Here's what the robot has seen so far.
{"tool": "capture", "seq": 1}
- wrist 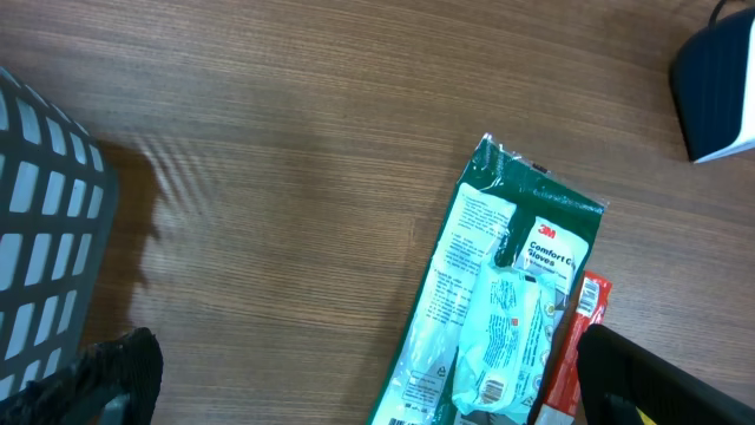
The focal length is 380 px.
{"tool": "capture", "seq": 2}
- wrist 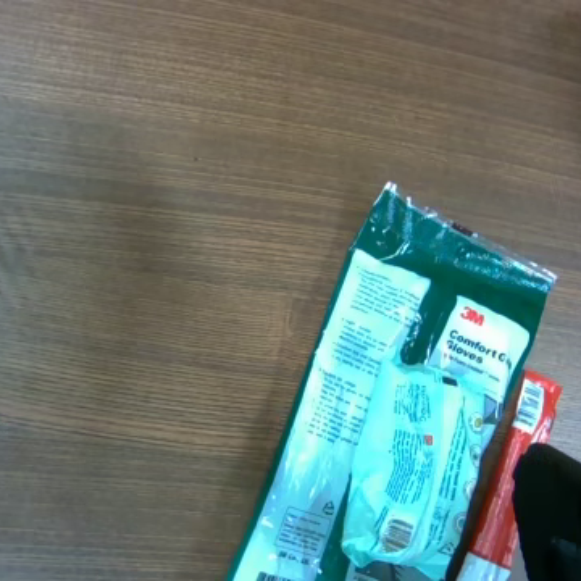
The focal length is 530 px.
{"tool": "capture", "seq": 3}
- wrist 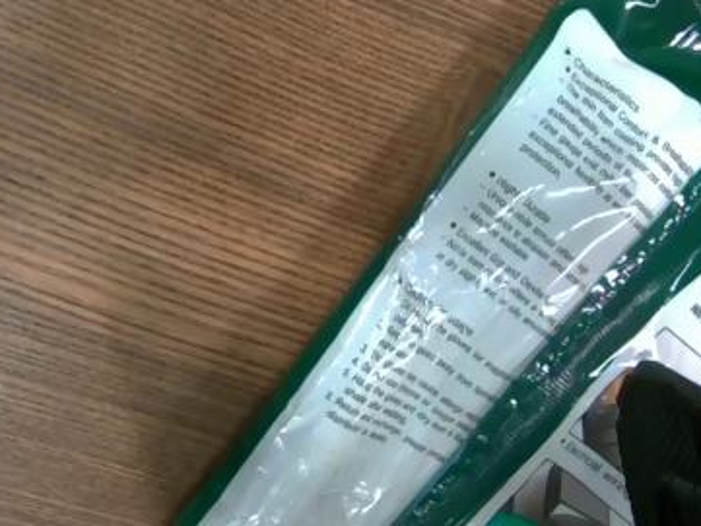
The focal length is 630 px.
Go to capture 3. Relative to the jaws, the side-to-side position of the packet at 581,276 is 2.9 inches right.
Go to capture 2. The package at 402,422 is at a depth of 11.3 inches.
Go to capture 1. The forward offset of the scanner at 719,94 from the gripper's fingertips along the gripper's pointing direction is 10.5 inches.
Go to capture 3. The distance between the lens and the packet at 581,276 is 6.1 inches.
